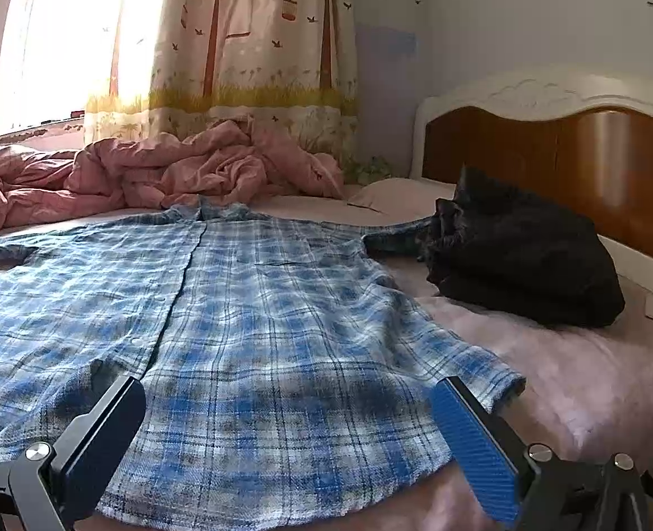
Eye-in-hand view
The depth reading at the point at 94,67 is 107.6 cm.
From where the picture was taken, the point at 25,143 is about 116.0 cm away.
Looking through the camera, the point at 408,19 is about 141.1 cm away.
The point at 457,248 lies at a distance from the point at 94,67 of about 159.8 cm.
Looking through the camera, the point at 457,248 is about 38.7 cm away.
